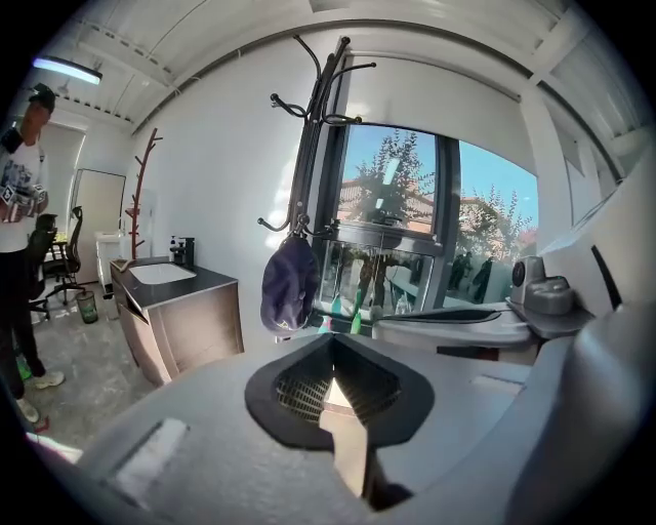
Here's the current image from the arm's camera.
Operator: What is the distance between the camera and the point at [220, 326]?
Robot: 62.1cm
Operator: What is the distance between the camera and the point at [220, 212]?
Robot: 71.3cm
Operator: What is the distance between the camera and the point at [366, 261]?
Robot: 99.4cm
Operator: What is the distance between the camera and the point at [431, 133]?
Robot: 67.8cm
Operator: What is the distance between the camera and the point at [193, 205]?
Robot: 76.5cm
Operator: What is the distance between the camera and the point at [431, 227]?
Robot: 79.5cm
